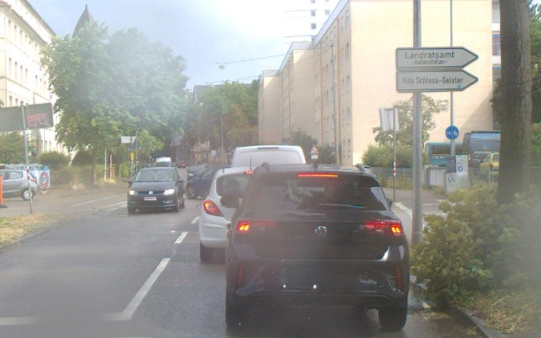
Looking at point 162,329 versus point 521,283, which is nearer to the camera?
point 162,329

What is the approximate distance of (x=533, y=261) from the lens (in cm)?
1064

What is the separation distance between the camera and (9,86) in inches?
3113

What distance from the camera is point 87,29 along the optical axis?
65.6m

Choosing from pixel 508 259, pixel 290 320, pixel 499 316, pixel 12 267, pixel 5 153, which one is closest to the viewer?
pixel 290 320

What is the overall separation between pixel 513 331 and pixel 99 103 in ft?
190

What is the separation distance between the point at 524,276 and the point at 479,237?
0.76m

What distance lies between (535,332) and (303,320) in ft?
7.06

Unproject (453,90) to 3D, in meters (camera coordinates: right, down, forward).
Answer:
(3.15, -1.28, 16.86)

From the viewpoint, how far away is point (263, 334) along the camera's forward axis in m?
8.93

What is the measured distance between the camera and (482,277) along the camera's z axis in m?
10.5

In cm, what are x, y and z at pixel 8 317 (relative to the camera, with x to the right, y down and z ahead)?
(-282, 152, 1042)

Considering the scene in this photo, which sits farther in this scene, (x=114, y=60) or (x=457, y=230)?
(x=114, y=60)

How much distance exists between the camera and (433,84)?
662 inches

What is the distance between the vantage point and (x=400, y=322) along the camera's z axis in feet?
29.4

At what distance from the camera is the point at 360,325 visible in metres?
8.99

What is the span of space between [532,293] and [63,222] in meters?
18.2

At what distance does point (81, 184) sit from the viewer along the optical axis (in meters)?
64.6

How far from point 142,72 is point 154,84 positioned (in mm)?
1915

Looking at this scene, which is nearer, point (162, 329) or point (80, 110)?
point (162, 329)

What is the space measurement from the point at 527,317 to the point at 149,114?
192 feet

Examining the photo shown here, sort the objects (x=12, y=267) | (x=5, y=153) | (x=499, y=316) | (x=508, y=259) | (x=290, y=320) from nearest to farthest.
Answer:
1. (x=290, y=320)
2. (x=499, y=316)
3. (x=508, y=259)
4. (x=12, y=267)
5. (x=5, y=153)

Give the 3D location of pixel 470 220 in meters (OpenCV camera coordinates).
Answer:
(2.26, 0.55, 11.04)
